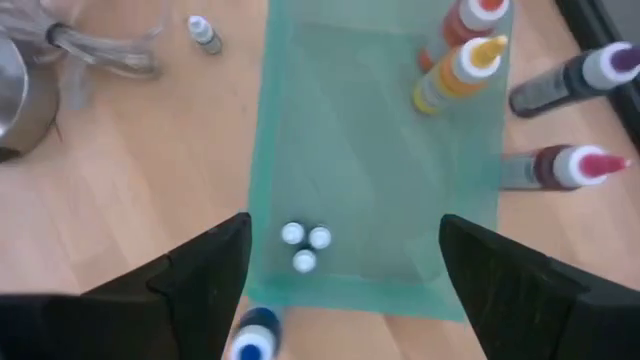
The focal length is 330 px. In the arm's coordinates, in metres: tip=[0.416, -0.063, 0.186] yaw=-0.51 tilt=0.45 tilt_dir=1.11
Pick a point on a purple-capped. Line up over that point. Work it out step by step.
Purple-capped: pixel (574, 77)
Spot straight below the gripper: (335, 219)
Error right in the image ≈ 0.172 m
Error up in the image ≈ 0.106 m
Image right, in the arm's axes = (cos(yaw), sin(yaw)) = (cos(-0.51), sin(-0.51)) = (0.873, -0.488)
Image up, in the arm's axes = (-sin(yaw), cos(yaw)) = (0.488, 0.873)
Move = error right × image right + error up × image up = 0.172 × (0.873, -0.488) + 0.106 × (0.488, 0.873) = (0.202, 0.009) m
New position = tip + move = (0.416, -0.063) + (0.202, 0.009) = (0.618, -0.054) m
Distance to move = √(0.202² + 0.009²) = 0.202 m
Lined up before moving (within 0.02 m)? 0.202 ≥ 0.02, so no
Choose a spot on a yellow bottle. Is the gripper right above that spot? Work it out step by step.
Yellow bottle: pixel (462, 55)
Spot straight below the gripper: (335, 219)
Error right in the image ≈ 0.085 m
Error up in the image ≈ 0.115 m
Image right, in the arm's axes = (cos(yaw), sin(yaw)) = (cos(-0.51), sin(-0.51)) = (0.873, -0.488)
Image up, in the arm's axes = (-sin(yaw), cos(yaw)) = (0.488, 0.873)
Move = error right × image right + error up × image up = 0.085 × (0.873, -0.488) + 0.115 × (0.488, 0.873) = (0.130, 0.059) m
New position = tip + move = (0.416, -0.063) + (0.130, 0.059) = (0.546, -0.004) m
Distance to move = √(0.130² + 0.059²) = 0.143 m
Lined up (within 0.02 m)? 0.143 ≥ 0.02, so no
